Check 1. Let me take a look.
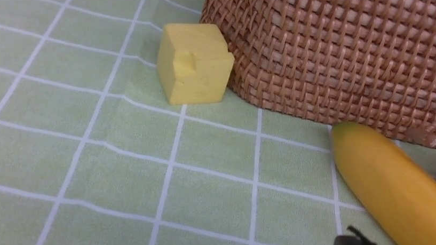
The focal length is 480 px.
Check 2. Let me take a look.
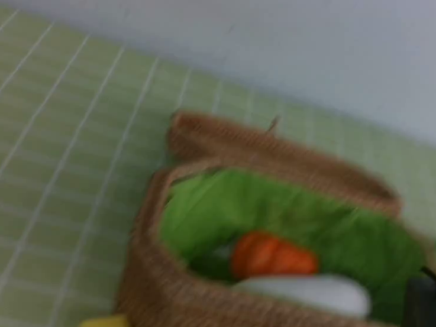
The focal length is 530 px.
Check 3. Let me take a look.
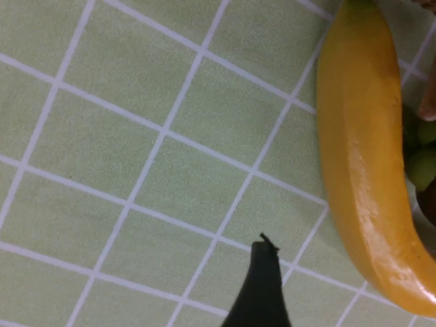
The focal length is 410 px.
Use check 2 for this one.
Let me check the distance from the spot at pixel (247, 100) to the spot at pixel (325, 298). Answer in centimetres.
Best guess: 37.7 cm.

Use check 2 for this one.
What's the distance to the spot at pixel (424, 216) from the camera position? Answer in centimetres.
It's roughly 67.6 cm from the lens.

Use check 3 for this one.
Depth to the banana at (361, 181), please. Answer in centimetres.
It's roughly 17.3 cm from the lens.

